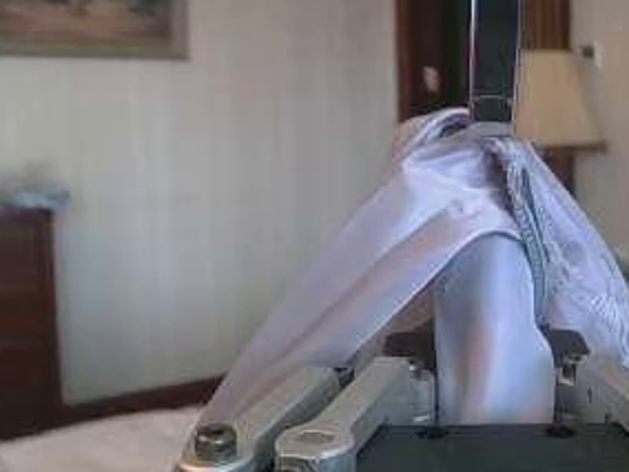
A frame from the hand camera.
A string stretched from point (147,393) to point (89,298) would measure 0.45 meters.
Measured from the camera, point (147,393) is 3.67 meters away.
From point (71,247) to point (397,87) it is 1.57 meters.
The picture puts point (71,247) at a depth of 3.49 meters.
